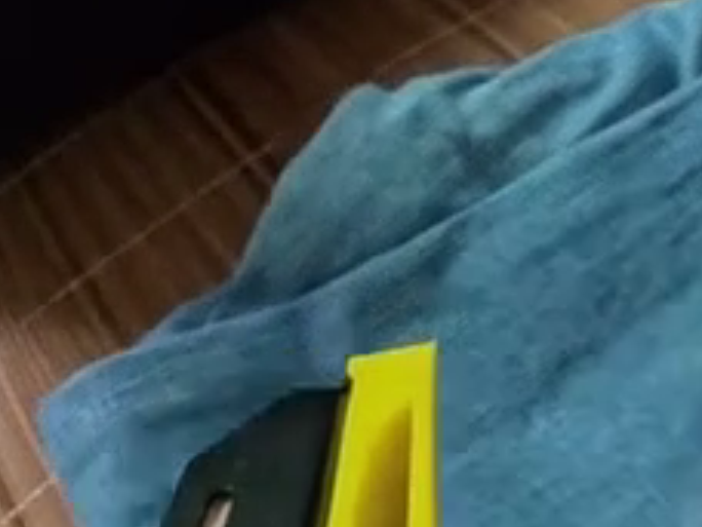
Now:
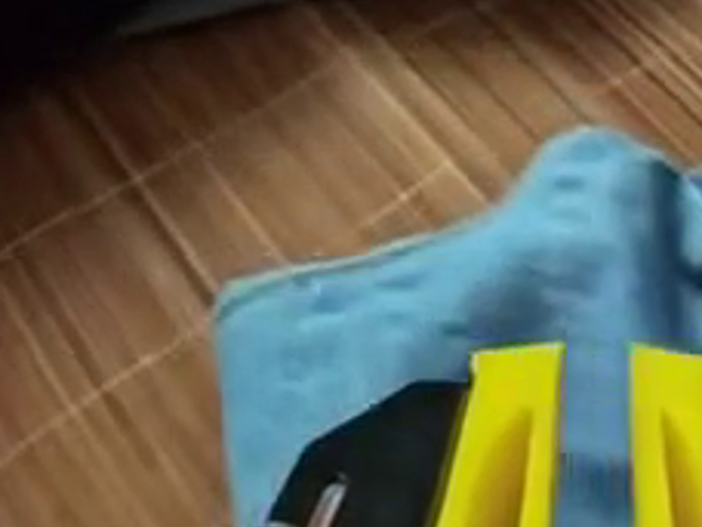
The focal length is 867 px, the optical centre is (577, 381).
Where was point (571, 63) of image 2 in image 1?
out of view
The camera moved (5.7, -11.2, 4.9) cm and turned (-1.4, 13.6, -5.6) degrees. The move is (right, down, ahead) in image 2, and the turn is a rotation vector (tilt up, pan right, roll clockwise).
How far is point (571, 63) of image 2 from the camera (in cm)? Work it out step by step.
Match in image 1: out of view, so can't triangulate
Depth by eye ≈ 40.2 cm
